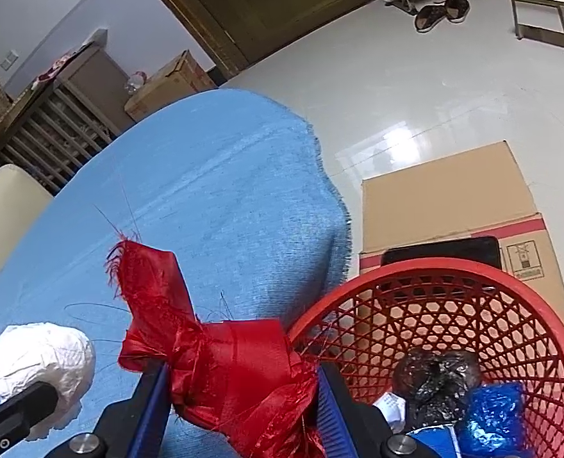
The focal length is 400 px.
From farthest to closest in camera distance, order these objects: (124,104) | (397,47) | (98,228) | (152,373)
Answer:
(124,104), (397,47), (98,228), (152,373)

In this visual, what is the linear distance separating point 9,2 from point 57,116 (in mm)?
1145

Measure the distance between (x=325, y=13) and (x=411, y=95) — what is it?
54.35 inches

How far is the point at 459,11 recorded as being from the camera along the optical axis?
160.4 cm

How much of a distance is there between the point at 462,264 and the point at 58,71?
2316mm

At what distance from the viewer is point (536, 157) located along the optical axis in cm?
94.5

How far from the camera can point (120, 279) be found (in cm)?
12.2

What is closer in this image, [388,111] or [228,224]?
[228,224]

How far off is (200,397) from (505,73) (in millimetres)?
1538

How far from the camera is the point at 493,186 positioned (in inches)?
17.57

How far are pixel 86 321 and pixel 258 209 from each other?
9.55 inches

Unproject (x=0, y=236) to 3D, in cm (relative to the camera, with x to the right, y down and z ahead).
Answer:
(-78.5, 0.5, 90.3)

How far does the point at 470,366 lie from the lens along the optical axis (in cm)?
29.9

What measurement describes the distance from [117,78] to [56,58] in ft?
1.904

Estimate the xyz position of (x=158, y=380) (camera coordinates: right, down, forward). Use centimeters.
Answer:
(-3.6, 4.4, 10.5)

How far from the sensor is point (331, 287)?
1.102 ft

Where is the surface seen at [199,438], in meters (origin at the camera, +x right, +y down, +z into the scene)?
(-0.054, 0.142, 0.237)

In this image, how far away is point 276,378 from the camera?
0.117 m

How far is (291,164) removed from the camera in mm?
387

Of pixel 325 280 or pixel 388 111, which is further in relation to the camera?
pixel 388 111

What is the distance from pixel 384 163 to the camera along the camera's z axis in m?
1.279

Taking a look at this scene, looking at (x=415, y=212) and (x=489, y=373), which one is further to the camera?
(x=415, y=212)

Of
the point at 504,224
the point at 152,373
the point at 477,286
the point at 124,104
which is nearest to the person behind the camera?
the point at 152,373
